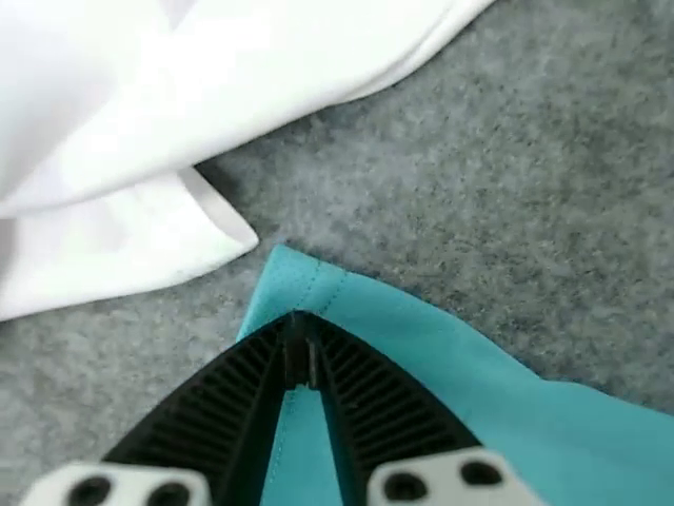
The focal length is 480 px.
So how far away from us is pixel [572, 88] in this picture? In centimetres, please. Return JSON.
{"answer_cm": 10.9}
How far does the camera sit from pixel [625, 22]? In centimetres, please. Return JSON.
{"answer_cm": 10.5}
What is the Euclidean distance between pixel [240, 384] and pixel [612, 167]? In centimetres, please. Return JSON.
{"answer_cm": 9.9}
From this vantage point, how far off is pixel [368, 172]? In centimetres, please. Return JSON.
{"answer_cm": 11.3}
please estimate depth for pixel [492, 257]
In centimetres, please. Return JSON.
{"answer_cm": 11.9}
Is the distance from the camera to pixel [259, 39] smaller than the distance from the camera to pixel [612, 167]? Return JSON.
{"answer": true}
